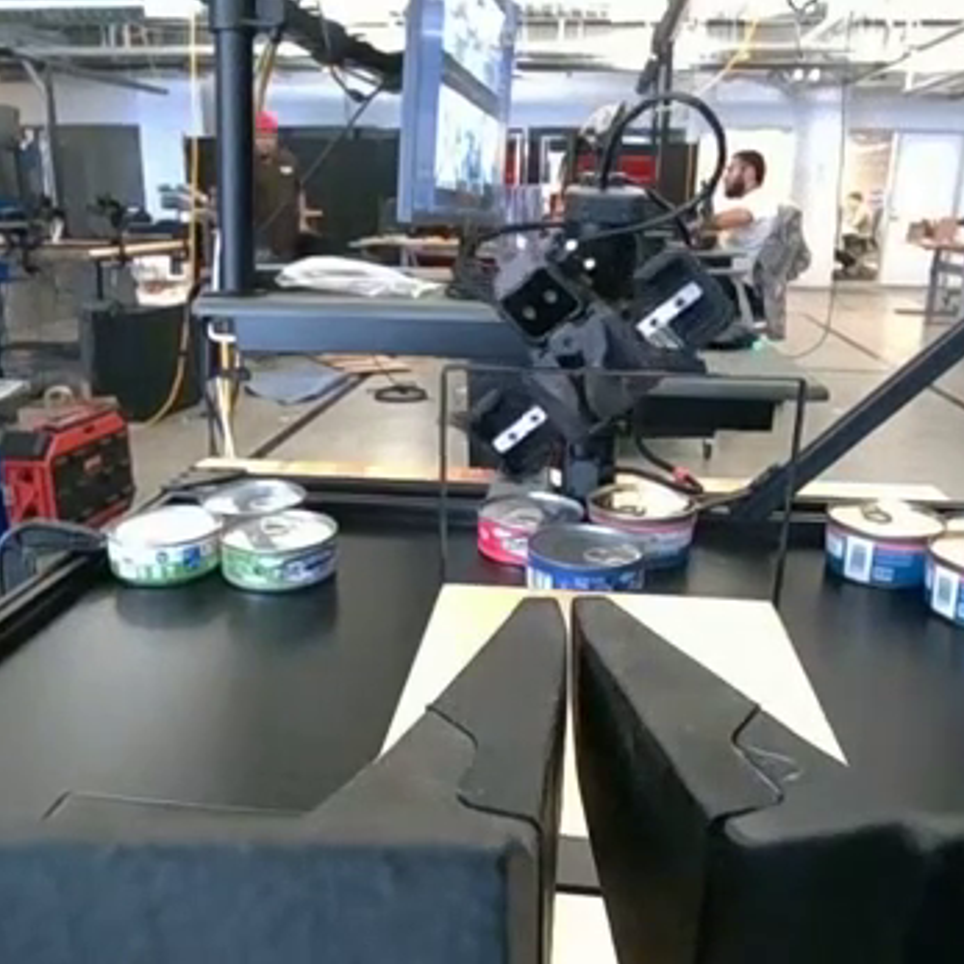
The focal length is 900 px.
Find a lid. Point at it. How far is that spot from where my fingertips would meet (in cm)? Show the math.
Where the fingertips would meet: pixel (568, 632), depth ≈ 11.0 cm
Lid: pixel (295, 532), depth ≈ 67.4 cm
Forward = object depth − fingertip depth = 67.4 − 11.0 = 56.4 cm
Right of the fingertips ≈ -15.2 cm
Down from the fingertips ≈ 2.3 cm
Distance = √(forward² + right² + down²) = √(56.4² + (-15.2)² + 2.3²) = 58.5 cm
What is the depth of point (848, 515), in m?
0.70
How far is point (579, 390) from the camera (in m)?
0.57
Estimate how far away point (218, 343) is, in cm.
119.6
